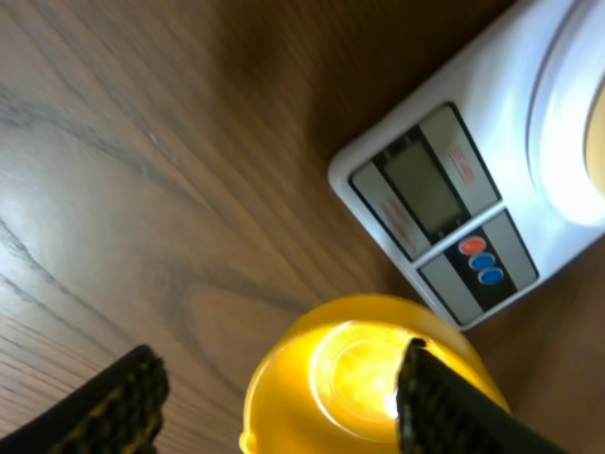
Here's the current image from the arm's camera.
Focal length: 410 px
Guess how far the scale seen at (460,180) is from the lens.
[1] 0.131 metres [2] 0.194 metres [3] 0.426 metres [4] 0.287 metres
[2] 0.194 metres
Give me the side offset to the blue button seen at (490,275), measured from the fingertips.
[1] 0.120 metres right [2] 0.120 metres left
[1] 0.120 metres right
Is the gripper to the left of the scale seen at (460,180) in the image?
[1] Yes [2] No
[1] Yes
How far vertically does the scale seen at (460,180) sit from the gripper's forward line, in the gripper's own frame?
0.007 metres up.
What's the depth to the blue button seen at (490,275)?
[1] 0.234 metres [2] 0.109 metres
[1] 0.234 metres
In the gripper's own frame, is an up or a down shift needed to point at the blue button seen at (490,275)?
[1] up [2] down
[2] down
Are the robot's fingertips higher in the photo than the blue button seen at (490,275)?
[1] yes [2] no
[2] no
